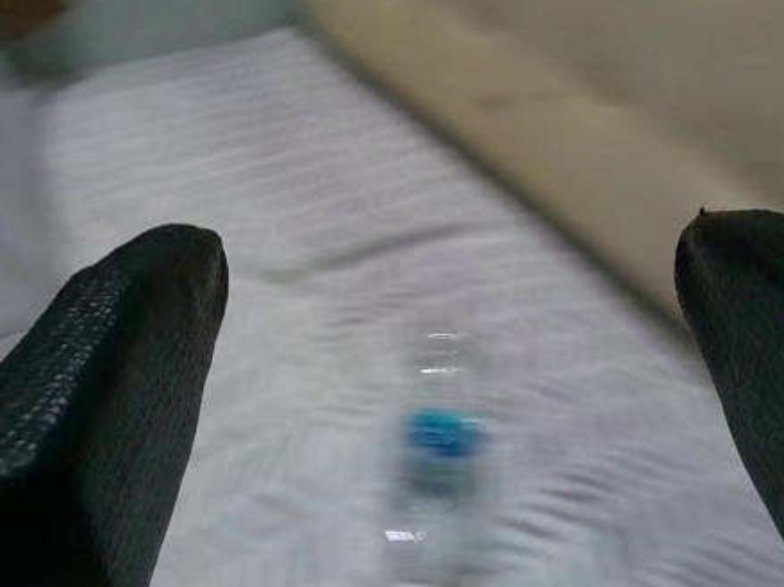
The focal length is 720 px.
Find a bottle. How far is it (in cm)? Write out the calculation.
Location: (433, 512)
Opposite edges: (393, 468), (487, 480)
Apparent size = √((487 - 393)² + (480 - 468)²) = 95 px
Physical size ≈ 6.6 cm
Depth = focal length × physical size / apparent size = 720 × 6.6 / 95 = 50.0 cm
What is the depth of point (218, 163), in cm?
83.9
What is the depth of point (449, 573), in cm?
44.6
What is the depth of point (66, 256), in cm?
71.3
